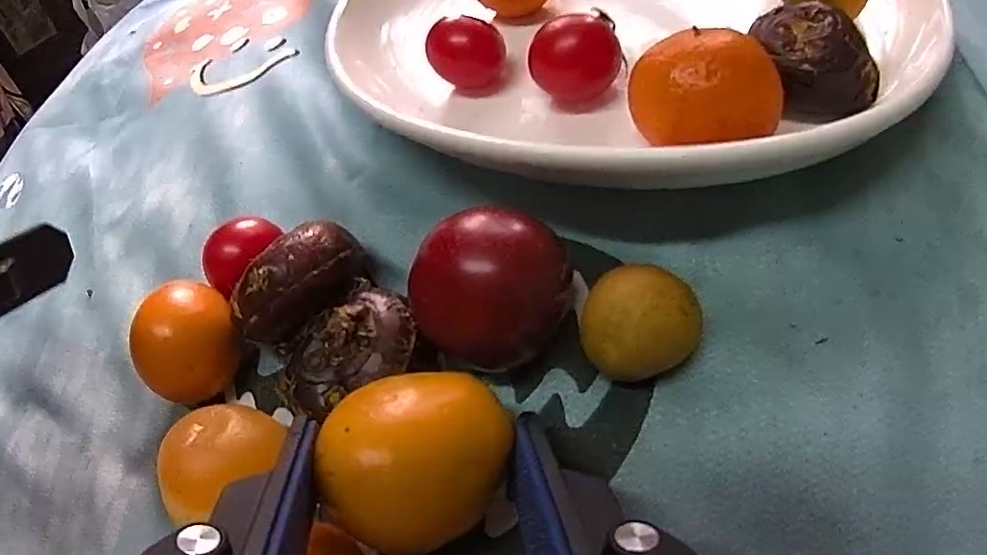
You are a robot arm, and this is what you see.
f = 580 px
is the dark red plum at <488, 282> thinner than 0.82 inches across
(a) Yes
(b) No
(b) No
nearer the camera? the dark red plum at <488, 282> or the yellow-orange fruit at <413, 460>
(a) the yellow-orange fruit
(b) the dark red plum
(a) the yellow-orange fruit
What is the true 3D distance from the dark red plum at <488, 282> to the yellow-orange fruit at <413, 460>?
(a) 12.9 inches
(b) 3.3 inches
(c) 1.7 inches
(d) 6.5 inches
(c) 1.7 inches
